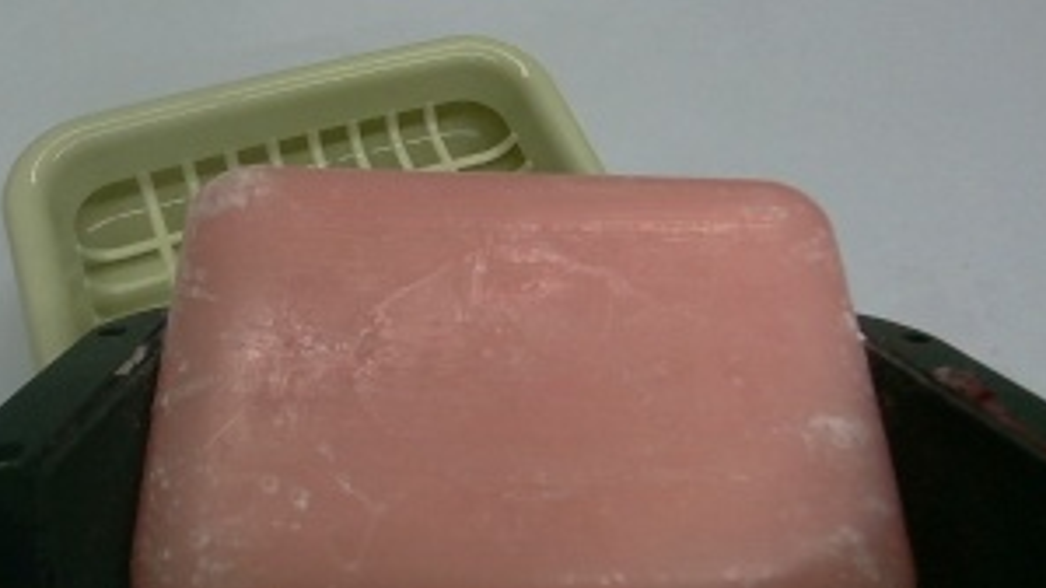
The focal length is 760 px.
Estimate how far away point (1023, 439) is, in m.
0.066
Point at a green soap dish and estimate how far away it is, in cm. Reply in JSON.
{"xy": [446, 103], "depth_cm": 18.6}
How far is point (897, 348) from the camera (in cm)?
8.0
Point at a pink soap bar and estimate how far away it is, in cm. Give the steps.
Pixel: (519, 442)
Opposite edges: (157, 408), (877, 415)
Apparent size = √((877 - 157)² + (415 - 408)²) = 720 px
Physical size ≈ 7.2 cm
Distance from the camera = focal length · physical size / apparent size = 760 · 7.2 / 720 = 7.6 cm
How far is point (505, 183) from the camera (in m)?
0.084
